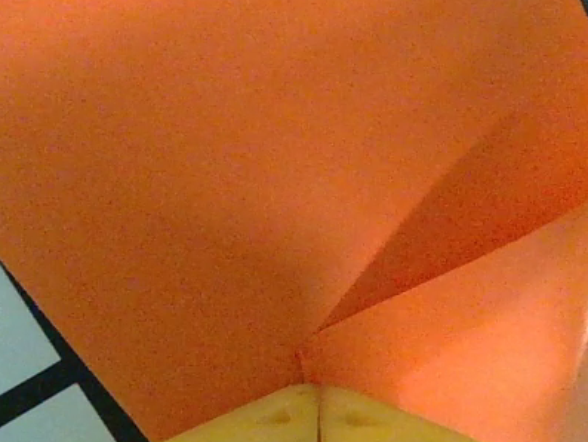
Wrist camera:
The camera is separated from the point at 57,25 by 75 millimetres.
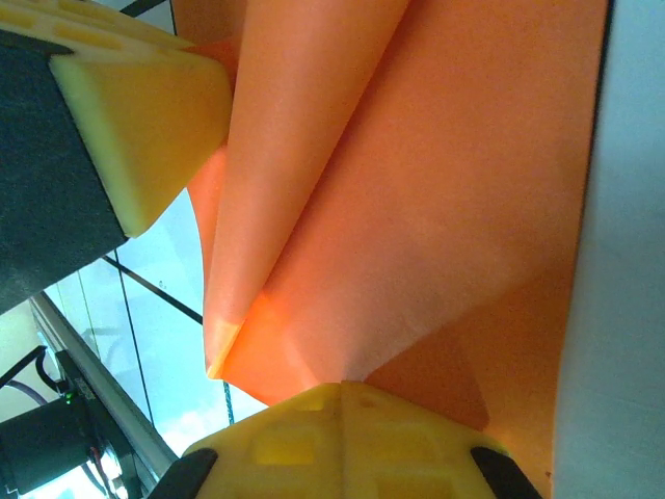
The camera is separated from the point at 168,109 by 77 millimetres.
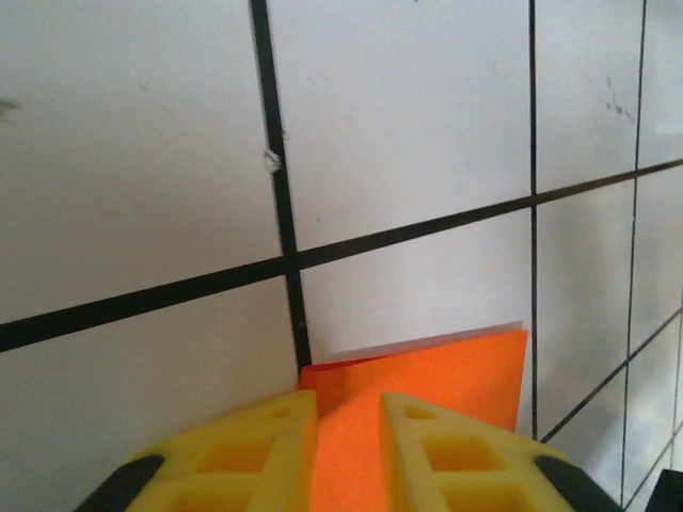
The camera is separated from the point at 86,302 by 66 millimetres.
